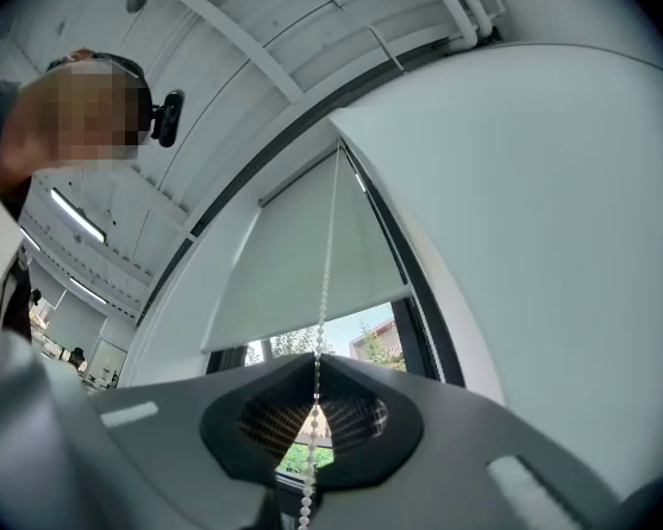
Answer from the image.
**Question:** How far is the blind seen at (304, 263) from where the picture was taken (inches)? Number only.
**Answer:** 20.0

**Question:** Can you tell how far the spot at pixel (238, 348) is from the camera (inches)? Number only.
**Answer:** 24.9

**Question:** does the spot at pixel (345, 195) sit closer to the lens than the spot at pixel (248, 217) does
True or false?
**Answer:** true

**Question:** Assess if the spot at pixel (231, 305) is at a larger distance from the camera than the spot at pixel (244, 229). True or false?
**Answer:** false

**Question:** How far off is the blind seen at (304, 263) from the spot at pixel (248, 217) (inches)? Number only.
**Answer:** 30.4

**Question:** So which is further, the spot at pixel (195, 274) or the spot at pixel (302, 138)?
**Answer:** spot at pixel (302, 138)

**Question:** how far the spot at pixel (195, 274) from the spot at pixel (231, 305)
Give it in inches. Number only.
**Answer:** 8.6

